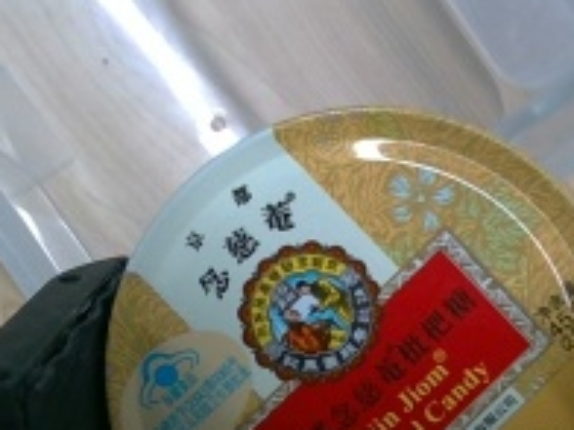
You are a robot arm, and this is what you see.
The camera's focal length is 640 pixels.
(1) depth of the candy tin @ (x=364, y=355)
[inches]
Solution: 2.9 in from the camera.
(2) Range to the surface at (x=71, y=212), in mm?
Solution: It's about 238 mm away.
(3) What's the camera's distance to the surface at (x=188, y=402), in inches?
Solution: 3.0 in.
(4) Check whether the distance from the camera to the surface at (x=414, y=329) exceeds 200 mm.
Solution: no
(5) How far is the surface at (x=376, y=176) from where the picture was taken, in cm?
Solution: Roughly 7.5 cm from the viewpoint.
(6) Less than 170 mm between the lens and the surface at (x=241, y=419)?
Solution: yes
